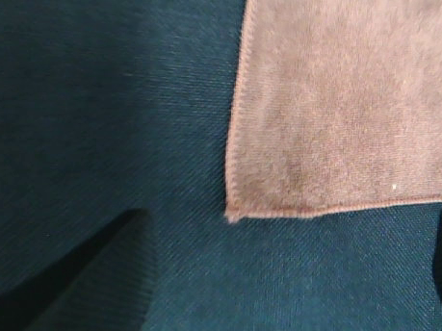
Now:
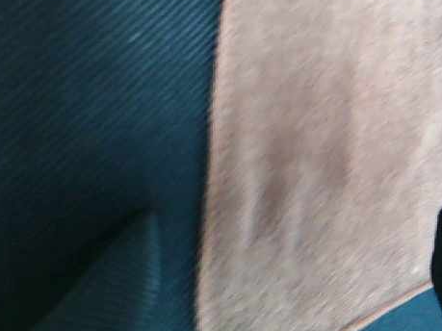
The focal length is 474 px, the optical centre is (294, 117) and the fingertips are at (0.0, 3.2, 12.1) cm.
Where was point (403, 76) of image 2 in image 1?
[385, 36]
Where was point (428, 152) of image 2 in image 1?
[406, 98]
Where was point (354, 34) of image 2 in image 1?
out of view
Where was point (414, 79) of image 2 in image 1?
[394, 40]
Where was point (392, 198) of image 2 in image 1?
[374, 124]
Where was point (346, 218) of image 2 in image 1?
[336, 132]
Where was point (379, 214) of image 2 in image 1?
[363, 134]
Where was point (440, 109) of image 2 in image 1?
[417, 66]
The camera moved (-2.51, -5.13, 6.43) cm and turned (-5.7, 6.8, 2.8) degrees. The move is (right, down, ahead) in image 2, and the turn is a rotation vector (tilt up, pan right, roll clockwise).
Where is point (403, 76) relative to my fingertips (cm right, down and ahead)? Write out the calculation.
Match in image 1: (385, 36)
Lens distortion: small
With the camera's turn undone = (385, 36) rotated by (5.7, -6.8, -2.8) degrees = (324, -15)
Shift in y = -15 - 76 = -91 px
Pixels from centre = -15 - 117 = -132 px
Depth = (focal length * move down - pixels from centre * move ahead) / shift = (474 * (-5.13) - (-132) * 6.43) / (-91) = (-2431.62 - (-848.76)) / (-91) = -1582.86 / (-91) = 17.4 cm
Right of the camera = (x - centre x) * depth / focal length = (403 - 294) * 17.4 / 474 = 4.0 cm
Down from the camera = (y - centre y) * depth / focal length = (76 - 117) * 17.4 / 474 = -1.5 cm
From the fingertips = (right, down, depth) - fingertips = (4.0, -1.5, 17.4) - (0.0, 3.2, 12.1) = (4.0, -4.7, 5.3) cm
Between the fingers? no
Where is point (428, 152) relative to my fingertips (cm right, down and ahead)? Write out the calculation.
Match in image 1: (406, 98)
Lens distortion: small
With the camera's turn undone = (406, 98) rotated by (5.7, -6.8, -2.8) degrees = (347, 47)
Shift in y = 47 - 152 = -105 px
Pixels from centre = 47 - 117 = -70 px
Depth = (focal length * move down - pixels from centre * move ahead) / shift = (474 * (-5.13) - (-70) * 6.43) / (-105) = (-2431.62 - (-450.1)) / (-105) = -1981.52 / (-105) = 18.9 cm
Right of the camera = (x - centre x) * depth / focal length = (428 - 294) * 18.9 / 474 = 5.3 cm
Down from the camera = (y - centre y) * depth / focal length = (152 - 117) * 18.9 / 474 = 1.4 cm
From the fingertips = (right, down, depth) - fingertips = (5.3, 1.4, 18.9) - (0.0, 3.2, 12.1) = (5.3, -1.8, 6.8) cm
Between the fingers? no
